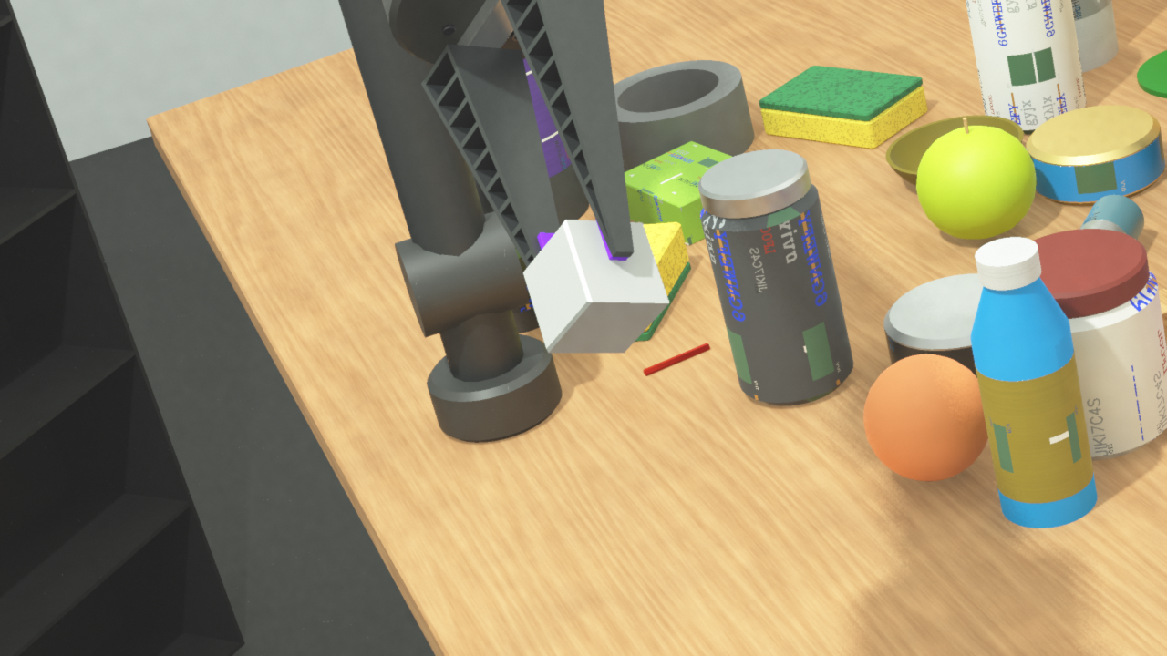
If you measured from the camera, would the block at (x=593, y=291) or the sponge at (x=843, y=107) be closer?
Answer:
the block
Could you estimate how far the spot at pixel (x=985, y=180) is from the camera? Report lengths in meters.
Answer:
1.41 meters
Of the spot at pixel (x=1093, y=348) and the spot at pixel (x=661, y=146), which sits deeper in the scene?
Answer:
the spot at pixel (x=661, y=146)
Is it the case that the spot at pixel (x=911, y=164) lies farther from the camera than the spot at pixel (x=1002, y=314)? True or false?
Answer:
true
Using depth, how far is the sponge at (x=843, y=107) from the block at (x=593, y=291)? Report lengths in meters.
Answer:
0.89 meters
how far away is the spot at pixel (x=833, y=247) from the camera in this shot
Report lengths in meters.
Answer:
1.49 meters
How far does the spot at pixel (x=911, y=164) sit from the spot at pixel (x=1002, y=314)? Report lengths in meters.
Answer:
0.46 meters
